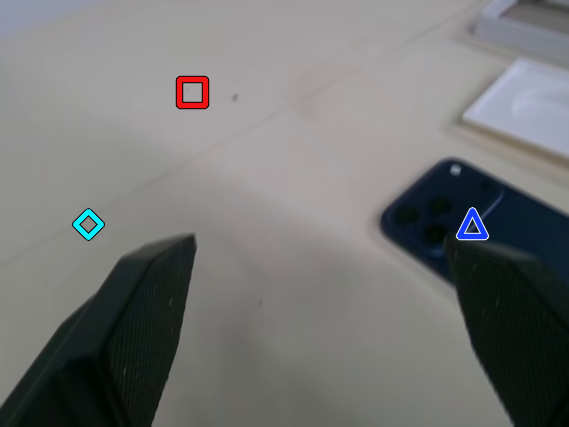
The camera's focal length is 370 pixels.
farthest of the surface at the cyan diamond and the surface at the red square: The surface at the red square
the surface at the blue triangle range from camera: 19 cm
